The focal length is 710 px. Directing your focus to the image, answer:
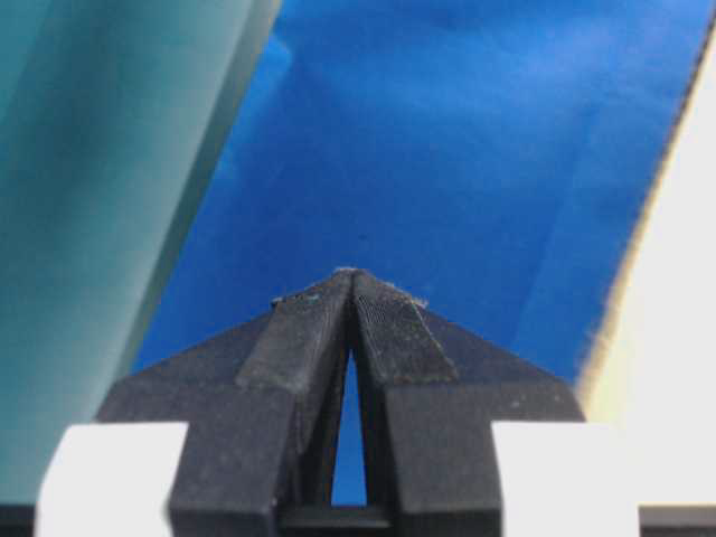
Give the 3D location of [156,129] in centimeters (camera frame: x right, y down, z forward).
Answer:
(-7.9, -5.6, 29.6)

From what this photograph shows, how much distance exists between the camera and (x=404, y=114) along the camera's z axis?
0.312 metres

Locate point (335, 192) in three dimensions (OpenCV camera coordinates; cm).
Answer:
(-0.5, -3.1, 31.3)

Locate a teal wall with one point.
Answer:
(100, 169)

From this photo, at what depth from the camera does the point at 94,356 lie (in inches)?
11.65

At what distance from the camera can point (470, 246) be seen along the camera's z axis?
303 millimetres

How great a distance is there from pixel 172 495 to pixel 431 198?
254 millimetres

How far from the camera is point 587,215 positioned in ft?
0.973

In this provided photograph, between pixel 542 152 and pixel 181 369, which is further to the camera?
pixel 542 152

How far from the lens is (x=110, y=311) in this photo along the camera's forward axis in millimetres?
296

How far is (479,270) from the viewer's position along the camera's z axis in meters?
0.301

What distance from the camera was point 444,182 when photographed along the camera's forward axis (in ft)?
1.007

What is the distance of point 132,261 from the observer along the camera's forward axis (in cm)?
29.6

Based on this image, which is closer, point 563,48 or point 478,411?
point 478,411

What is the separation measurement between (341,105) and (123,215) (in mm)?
105

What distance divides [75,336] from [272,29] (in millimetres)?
159

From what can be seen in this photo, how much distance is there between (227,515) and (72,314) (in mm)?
257
